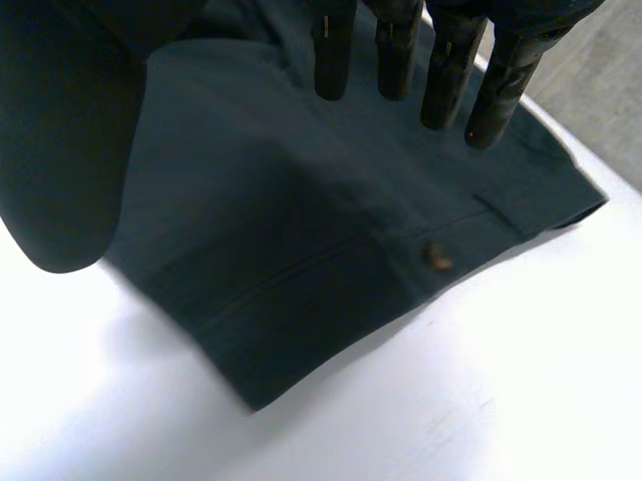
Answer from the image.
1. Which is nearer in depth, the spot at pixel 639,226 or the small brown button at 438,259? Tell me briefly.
The small brown button at 438,259 is nearer.
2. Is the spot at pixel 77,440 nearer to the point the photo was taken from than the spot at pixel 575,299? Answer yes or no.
yes
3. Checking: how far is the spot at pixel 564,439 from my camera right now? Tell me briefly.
21.4 cm or so.
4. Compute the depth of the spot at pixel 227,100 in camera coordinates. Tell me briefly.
Around 25.5 cm.
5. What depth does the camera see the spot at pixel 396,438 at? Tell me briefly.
Roughly 17.3 cm from the viewpoint.
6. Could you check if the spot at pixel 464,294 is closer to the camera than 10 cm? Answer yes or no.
no
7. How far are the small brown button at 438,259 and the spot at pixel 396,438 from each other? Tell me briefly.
roughly 10.8 cm
